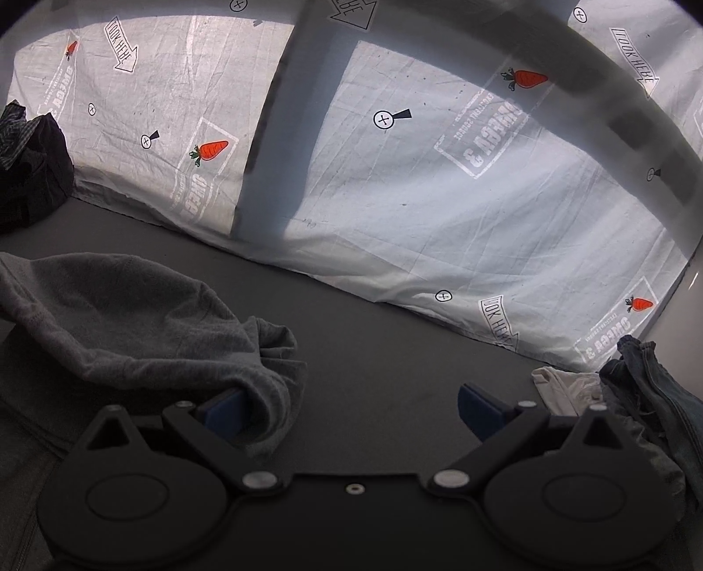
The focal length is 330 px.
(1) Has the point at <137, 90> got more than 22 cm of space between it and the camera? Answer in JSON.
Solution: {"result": true}
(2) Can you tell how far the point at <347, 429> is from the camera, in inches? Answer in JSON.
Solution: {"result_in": 11.6}
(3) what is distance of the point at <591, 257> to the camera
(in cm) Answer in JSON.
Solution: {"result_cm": 47.2}
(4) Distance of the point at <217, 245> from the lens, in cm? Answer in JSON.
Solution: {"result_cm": 47.7}
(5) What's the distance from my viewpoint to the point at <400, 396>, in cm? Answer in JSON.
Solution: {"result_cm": 36.1}
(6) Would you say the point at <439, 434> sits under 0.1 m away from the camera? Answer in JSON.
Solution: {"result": false}
